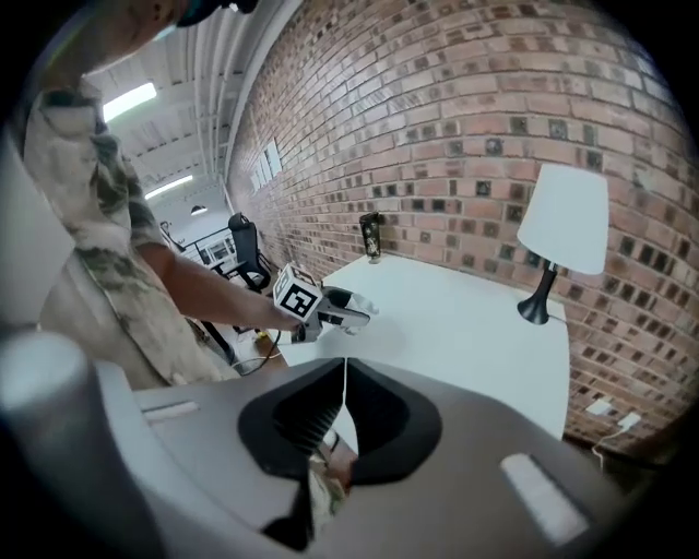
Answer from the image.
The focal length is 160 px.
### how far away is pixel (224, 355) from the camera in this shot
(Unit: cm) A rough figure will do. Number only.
137

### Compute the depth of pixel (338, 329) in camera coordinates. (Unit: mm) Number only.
441

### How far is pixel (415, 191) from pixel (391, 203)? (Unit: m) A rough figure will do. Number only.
0.12

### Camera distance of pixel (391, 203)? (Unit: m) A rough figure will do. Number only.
0.64

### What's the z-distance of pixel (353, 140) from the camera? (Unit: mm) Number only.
596

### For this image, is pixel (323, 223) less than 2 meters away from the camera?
yes

